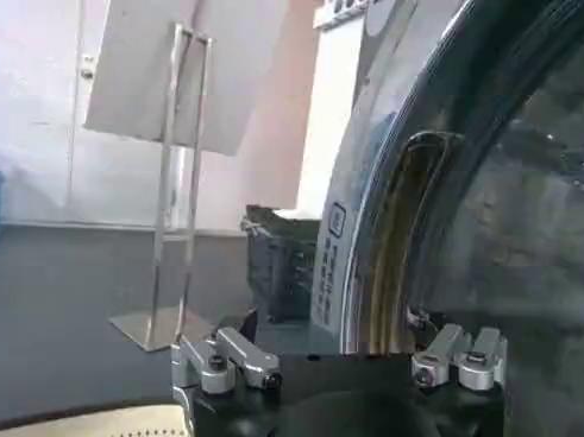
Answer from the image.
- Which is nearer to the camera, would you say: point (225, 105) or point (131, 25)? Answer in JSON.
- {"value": "point (131, 25)"}
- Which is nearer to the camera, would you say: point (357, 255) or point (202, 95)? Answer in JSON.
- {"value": "point (357, 255)"}
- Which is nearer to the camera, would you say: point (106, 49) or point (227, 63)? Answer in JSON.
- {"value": "point (106, 49)"}
